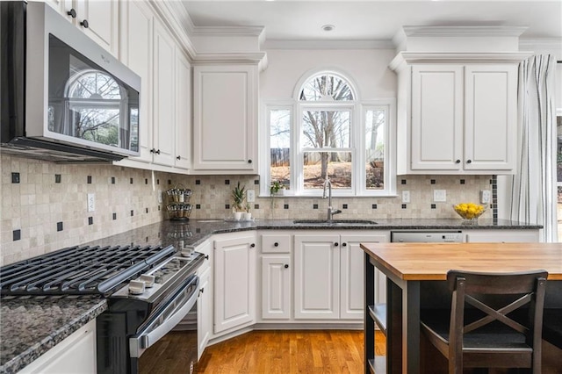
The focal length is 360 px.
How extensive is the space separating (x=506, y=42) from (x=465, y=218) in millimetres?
1653

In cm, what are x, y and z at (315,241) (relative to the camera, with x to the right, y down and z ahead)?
(29, 45, 295)

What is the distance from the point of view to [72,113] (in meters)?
1.22

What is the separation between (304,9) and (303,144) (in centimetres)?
124

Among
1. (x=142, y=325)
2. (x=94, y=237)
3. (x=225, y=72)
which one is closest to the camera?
(x=142, y=325)

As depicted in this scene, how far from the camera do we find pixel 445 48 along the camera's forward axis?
3.25 metres

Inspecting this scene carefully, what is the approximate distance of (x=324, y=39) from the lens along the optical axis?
349cm

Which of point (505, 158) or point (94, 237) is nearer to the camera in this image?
point (94, 237)

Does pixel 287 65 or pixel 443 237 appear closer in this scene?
pixel 443 237

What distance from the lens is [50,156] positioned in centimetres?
154

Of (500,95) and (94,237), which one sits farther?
(500,95)

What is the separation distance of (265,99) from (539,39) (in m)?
2.76

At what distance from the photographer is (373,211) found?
3537 millimetres

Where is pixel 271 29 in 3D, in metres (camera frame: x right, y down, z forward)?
(-0.08, -1.44, 3.27)

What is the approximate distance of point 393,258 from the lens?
1.70m

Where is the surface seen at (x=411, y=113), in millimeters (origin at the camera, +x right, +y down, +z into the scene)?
(1182, -665, 3254)

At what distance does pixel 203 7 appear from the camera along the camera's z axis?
2.87 meters

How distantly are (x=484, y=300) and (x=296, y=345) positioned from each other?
1523 millimetres

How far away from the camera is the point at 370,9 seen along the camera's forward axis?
291 centimetres

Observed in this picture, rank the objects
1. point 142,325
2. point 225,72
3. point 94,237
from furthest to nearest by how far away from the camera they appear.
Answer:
point 225,72, point 94,237, point 142,325

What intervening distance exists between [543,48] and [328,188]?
8.34ft

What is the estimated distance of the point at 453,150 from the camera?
3.25m

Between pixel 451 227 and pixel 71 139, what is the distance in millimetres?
2760
